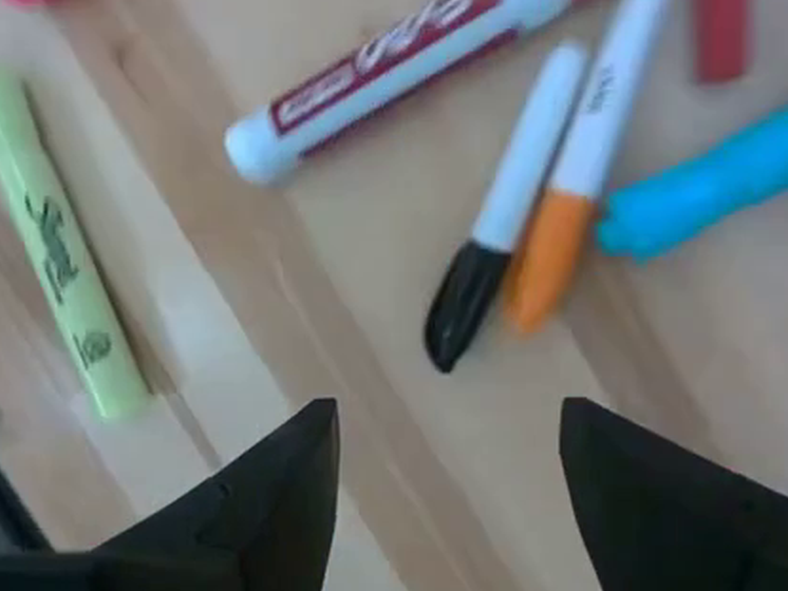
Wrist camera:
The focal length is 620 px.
- orange-tipped marker position in the image: 542,234
